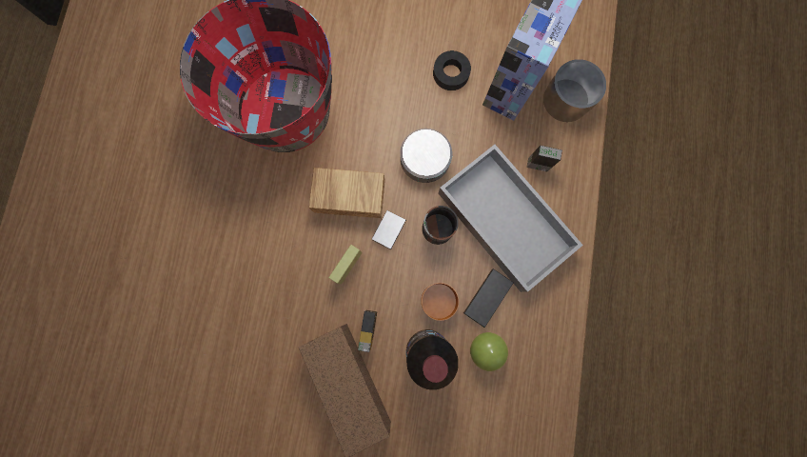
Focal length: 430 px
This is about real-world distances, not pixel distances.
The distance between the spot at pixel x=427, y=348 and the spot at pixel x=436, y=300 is 145 mm.
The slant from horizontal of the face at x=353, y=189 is 0 degrees.
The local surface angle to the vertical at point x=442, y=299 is 90 degrees.
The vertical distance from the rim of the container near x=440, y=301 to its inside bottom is 28 mm.
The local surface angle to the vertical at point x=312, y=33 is 9 degrees.
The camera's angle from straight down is 9 degrees.
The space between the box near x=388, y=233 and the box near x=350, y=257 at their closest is 26 mm.
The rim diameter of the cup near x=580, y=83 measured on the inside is 73 mm.
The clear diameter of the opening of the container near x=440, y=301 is 55 mm.
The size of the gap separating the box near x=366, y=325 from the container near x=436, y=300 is 71 mm.
